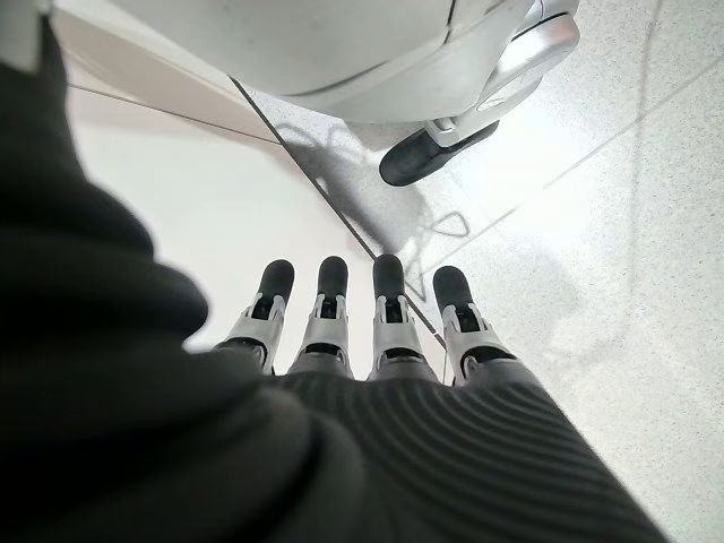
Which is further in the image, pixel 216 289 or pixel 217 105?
pixel 217 105

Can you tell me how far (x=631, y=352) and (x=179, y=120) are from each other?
2.145 ft

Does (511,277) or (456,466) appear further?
(511,277)

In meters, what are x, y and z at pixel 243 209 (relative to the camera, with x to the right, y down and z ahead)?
(-0.089, -0.038, 0.334)

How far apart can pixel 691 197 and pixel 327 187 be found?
0.50 meters

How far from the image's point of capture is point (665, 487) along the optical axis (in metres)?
0.52

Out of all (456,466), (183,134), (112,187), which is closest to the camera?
(456,466)

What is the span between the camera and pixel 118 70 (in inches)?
12.90

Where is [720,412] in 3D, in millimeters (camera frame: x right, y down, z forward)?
(519, 221, 491)

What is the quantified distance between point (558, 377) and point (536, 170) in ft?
1.02

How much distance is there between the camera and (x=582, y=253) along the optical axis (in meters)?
0.52

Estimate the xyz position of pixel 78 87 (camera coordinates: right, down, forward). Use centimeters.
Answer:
(-18.8, -11.8, 26.4)

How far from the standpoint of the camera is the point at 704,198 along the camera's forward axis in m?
0.47

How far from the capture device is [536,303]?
54.3cm

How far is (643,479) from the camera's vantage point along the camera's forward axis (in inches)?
20.89

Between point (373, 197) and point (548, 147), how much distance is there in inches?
10.08

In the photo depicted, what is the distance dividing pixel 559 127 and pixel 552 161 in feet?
0.15

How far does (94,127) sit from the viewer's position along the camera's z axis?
0.25m

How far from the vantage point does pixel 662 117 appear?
472 millimetres

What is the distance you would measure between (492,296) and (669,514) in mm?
394

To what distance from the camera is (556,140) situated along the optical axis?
0.51 meters

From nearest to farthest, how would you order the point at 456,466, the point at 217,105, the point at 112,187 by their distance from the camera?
the point at 456,466
the point at 112,187
the point at 217,105

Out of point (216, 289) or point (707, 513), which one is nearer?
point (216, 289)
